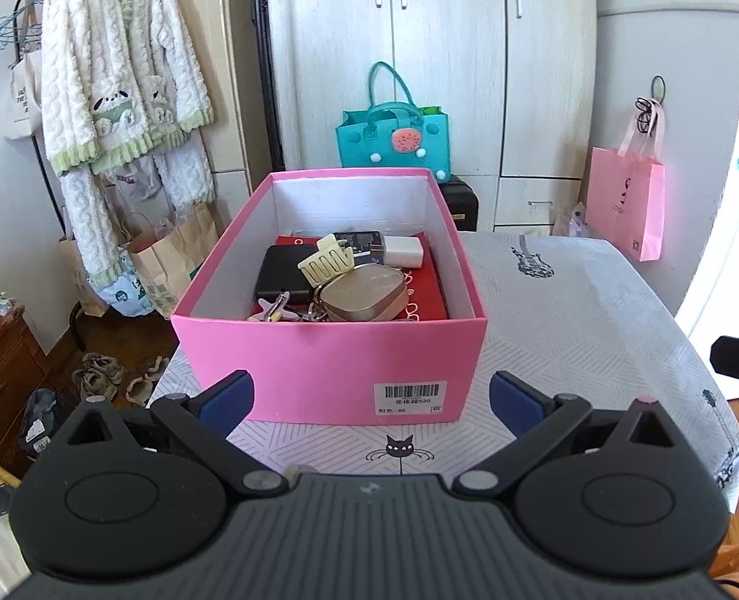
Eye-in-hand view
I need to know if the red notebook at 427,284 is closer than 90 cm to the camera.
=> yes
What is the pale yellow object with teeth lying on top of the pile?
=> A hair claw clip.
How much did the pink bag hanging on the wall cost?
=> I can't tell from the photo.
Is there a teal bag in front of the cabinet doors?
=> Yes, a teal bag is standing in front of the cabinet doors.
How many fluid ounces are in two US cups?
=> Two US cups hold 16 US fluid ounces.
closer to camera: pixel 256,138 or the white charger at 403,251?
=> white charger at 403,251
